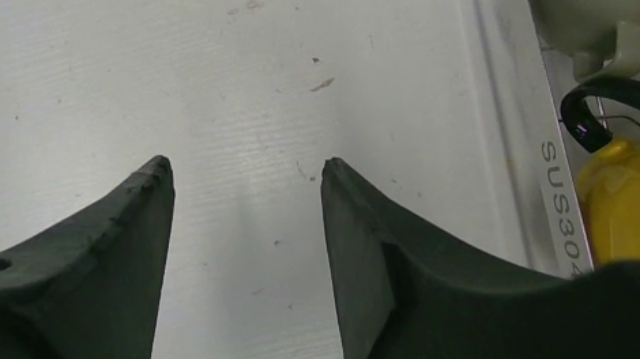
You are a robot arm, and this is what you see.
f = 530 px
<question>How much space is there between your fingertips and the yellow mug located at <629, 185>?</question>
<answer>17.1cm</answer>
